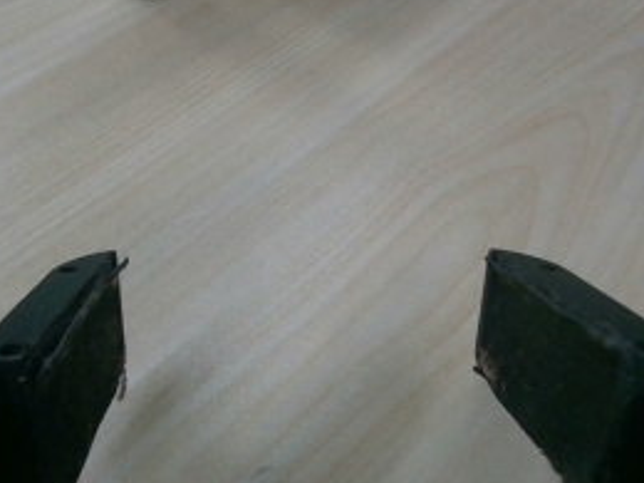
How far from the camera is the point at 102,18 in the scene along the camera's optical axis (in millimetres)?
178

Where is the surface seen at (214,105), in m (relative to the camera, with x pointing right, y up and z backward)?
(-0.033, 0.041, -0.161)

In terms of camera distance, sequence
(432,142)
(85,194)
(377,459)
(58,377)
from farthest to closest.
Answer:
1. (432,142)
2. (85,194)
3. (377,459)
4. (58,377)

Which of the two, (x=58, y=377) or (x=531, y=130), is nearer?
(x=58, y=377)

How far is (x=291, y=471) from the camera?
0.360 ft

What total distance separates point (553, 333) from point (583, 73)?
0.135 m

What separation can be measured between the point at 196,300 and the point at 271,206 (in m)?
0.033

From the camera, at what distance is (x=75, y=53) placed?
16.7 cm

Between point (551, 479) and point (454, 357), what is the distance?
0.030 meters

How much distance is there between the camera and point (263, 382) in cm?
11.9

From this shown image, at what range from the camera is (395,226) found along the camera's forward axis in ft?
0.475

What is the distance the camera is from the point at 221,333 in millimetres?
123

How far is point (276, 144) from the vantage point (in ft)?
0.509

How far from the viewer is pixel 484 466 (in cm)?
11.5

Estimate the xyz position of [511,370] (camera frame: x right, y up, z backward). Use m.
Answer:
(0.031, -0.021, -0.091)

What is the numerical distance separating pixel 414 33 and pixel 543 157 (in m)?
0.062

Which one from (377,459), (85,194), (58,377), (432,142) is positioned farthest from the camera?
(432,142)

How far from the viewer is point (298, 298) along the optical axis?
0.130 m

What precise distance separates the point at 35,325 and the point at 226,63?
0.411 feet

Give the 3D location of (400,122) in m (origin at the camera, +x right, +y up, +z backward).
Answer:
(0.023, 0.035, -0.165)

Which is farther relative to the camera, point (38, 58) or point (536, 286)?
point (38, 58)

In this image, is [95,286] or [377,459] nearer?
[95,286]
